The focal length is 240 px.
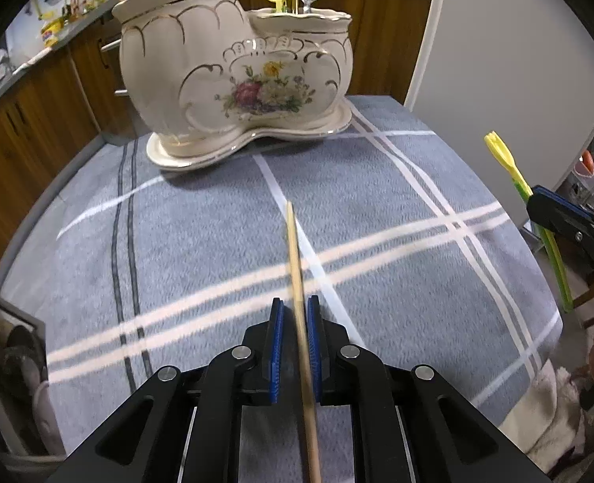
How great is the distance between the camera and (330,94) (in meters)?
0.154

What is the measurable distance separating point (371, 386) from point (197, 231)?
139 mm

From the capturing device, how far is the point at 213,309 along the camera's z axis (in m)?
0.127

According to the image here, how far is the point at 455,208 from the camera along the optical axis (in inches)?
6.88

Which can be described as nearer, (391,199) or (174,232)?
(174,232)

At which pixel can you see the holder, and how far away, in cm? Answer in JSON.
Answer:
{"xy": [234, 76], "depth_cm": 12.2}

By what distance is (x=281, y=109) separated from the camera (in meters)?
0.160

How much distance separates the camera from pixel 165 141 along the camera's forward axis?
0.155 m

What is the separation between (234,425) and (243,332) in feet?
0.239

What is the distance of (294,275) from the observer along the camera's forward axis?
0.139m

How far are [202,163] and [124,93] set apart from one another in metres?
0.851

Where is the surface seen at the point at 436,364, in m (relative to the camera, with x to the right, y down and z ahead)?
(0.081, 0.071, 0.111)

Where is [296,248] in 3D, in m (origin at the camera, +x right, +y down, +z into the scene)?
(0.000, 0.004, 0.150)

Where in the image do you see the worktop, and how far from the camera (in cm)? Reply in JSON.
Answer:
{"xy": [178, 242], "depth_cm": 14.9}

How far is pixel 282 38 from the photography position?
4.49 inches

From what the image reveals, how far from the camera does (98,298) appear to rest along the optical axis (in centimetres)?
12.2

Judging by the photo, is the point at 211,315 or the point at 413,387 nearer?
the point at 413,387

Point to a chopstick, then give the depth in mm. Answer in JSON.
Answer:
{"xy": [296, 262], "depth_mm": 144}

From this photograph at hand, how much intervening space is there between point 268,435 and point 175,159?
191 millimetres

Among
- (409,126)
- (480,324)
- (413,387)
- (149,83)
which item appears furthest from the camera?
(409,126)
